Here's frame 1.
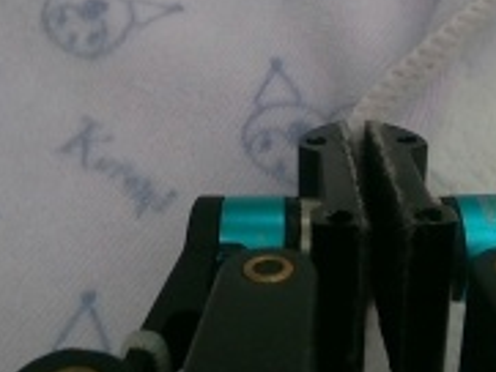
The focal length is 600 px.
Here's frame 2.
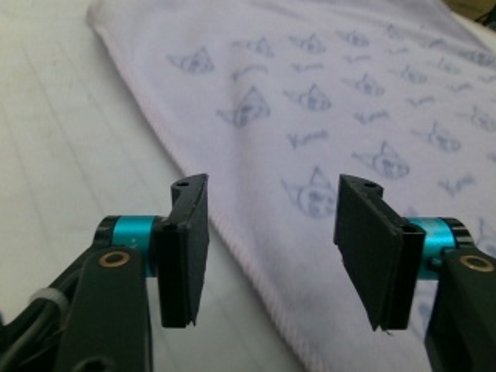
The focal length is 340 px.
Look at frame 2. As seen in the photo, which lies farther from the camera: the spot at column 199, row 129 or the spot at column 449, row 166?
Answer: spot at column 449, row 166
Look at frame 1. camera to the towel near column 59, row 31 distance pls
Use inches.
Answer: 5.5
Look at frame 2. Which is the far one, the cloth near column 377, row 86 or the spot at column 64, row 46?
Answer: cloth near column 377, row 86
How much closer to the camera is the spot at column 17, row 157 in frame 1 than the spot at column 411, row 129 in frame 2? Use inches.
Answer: 3.7
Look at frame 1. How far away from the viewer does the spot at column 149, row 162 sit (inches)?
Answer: 4.8
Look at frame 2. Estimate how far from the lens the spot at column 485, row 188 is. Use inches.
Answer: 7.6
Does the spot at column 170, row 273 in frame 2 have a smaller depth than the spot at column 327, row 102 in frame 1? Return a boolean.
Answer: true
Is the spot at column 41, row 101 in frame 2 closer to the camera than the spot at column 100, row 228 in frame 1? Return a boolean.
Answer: false
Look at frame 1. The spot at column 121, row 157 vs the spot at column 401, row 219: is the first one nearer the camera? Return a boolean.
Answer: false
